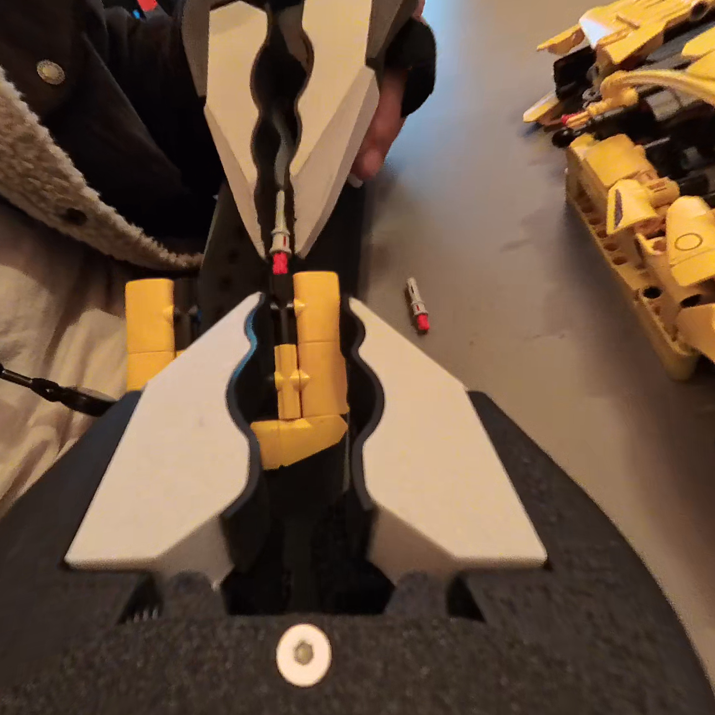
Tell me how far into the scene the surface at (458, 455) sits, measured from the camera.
Looks like 82 mm.
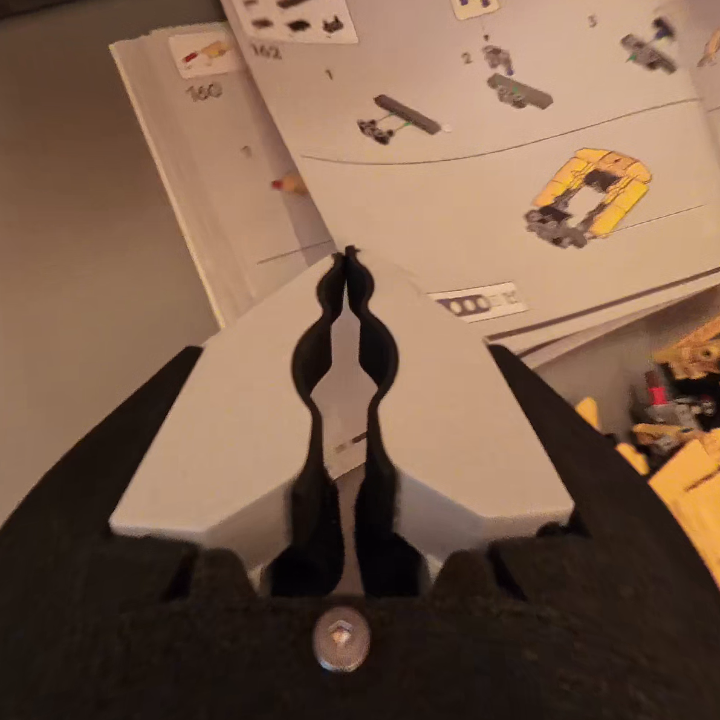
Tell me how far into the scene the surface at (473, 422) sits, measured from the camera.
Looks like 81 mm.
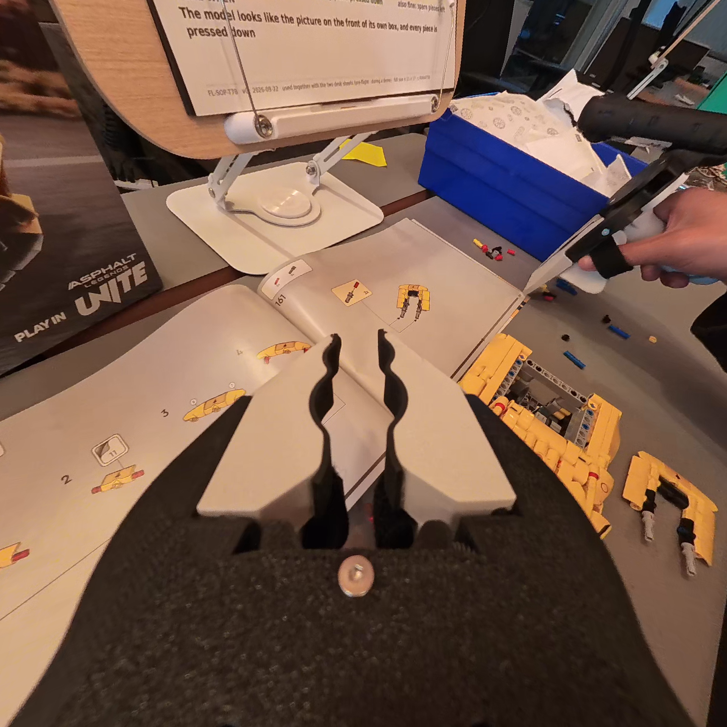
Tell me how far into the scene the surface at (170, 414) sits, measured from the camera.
Looks like 208 mm.
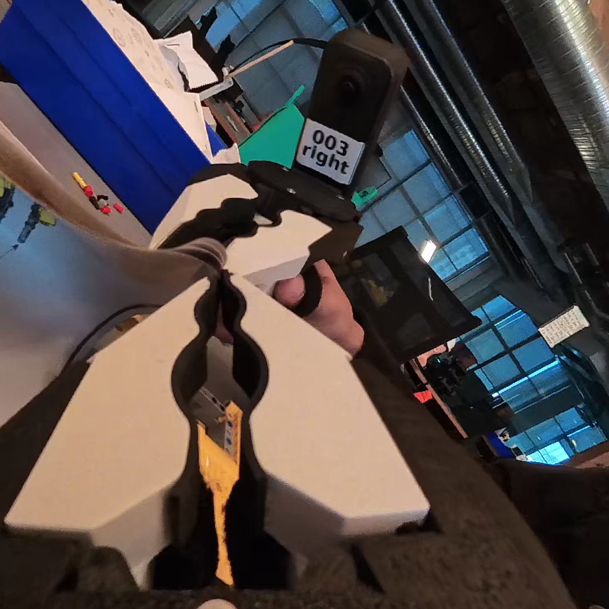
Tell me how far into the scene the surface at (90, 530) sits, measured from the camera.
Looks like 58 mm.
